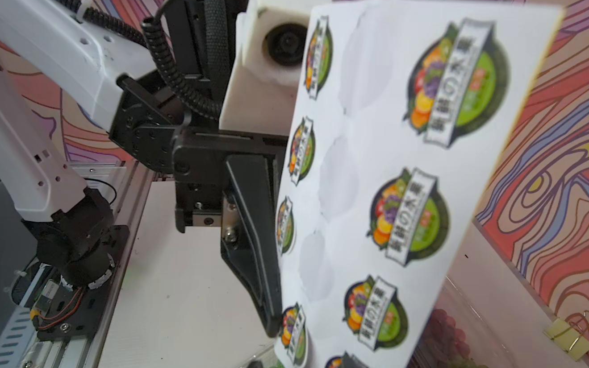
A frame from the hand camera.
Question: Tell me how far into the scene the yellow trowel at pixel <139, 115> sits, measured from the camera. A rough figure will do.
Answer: No yellow trowel in view.

Question: Distance of the surface at <553, 328> from the lens? A rough figure will do.
Answer: 469 millimeters.

Question: Estimate the distance from the camera to the surface at <117, 327>. A rough figure will do.
Answer: 424 millimeters.

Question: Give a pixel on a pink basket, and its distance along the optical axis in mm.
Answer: Pink basket not found.

